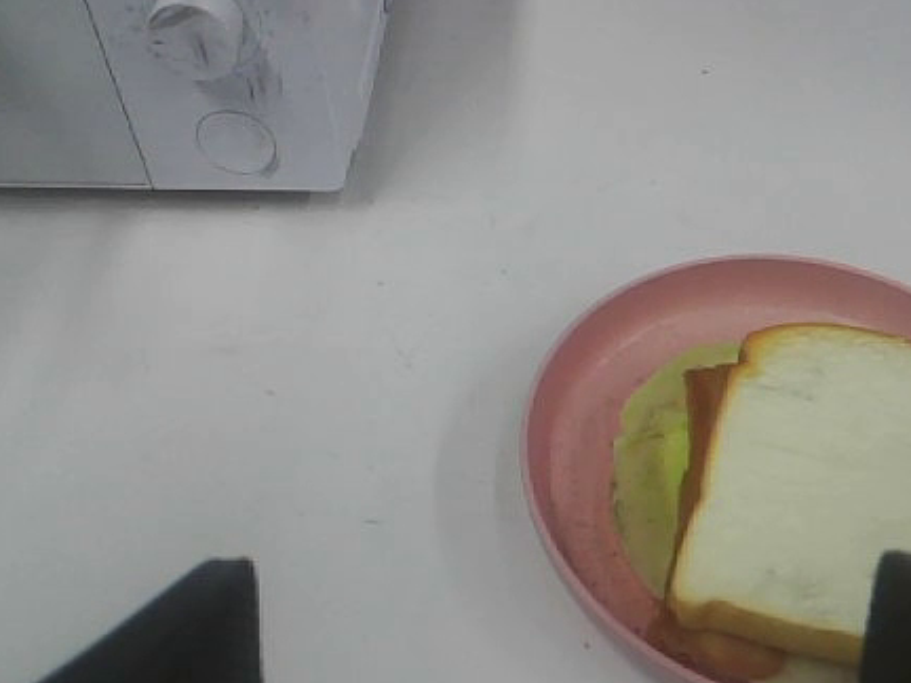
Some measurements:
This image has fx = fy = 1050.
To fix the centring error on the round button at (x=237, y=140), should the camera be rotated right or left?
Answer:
Left
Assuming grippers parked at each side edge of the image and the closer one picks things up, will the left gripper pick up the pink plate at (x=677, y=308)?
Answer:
No
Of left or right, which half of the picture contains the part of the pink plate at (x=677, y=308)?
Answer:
Right
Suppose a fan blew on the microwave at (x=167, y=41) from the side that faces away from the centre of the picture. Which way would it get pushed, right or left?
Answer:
Right
